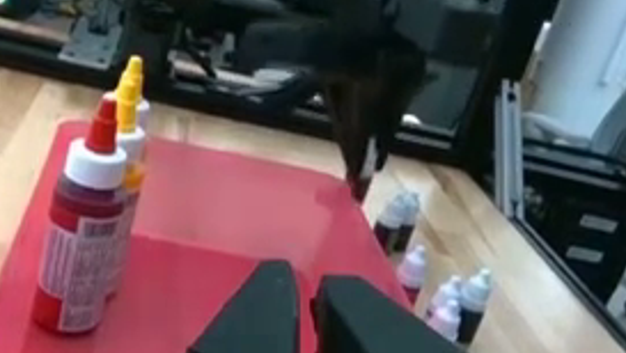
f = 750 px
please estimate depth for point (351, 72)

~19.4 inches

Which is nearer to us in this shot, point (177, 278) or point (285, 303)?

Point (285, 303)

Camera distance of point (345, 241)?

~19.4 inches

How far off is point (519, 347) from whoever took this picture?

~20.6 inches

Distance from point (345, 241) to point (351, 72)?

~4.4 inches

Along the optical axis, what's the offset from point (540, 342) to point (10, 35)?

~9.6 inches

